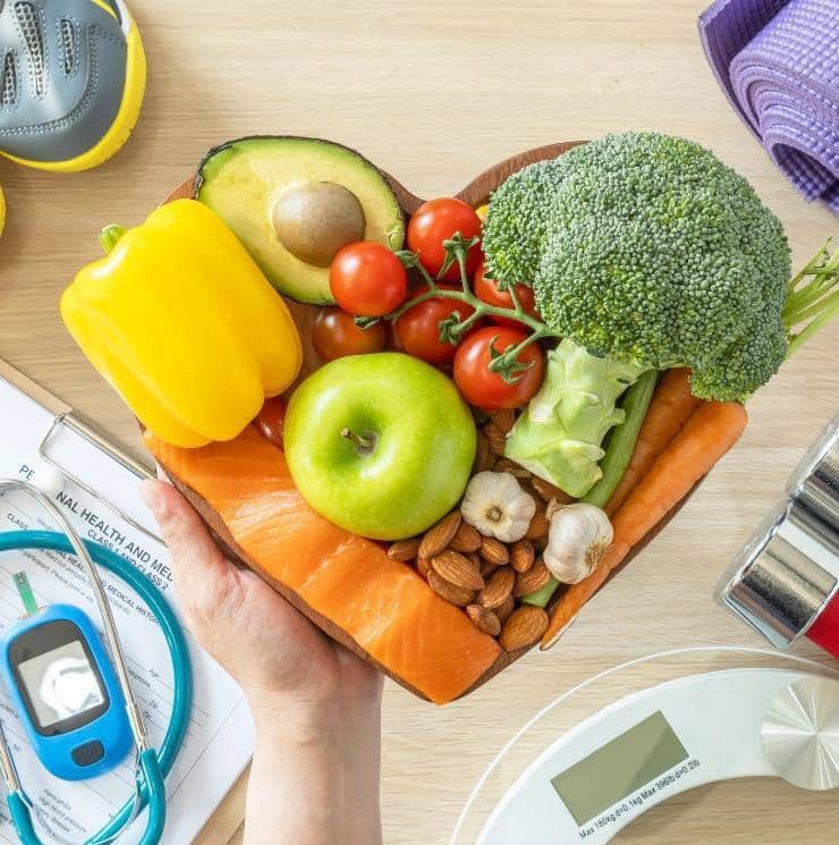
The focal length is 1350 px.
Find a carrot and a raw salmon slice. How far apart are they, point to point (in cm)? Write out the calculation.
Carrot: pixel (658, 497), depth ≈ 57.0 cm
Raw salmon slice: pixel (333, 566), depth ≈ 57.2 cm
Gap in the image plane ≈ 14.0 cm
Depth gap = 57.2 − 57.0 = 0.2 cm
Straight-line distance = √(gap in the image plane² + depth gap²) = √(14.0² + 0.2²) = 14.0 cm
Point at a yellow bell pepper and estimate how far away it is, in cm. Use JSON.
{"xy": [184, 324], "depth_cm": 55.6}
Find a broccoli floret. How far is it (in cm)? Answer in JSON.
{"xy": [635, 285], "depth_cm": 51.8}
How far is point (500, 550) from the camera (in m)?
0.57
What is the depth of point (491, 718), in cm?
64.0
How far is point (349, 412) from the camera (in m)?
0.56
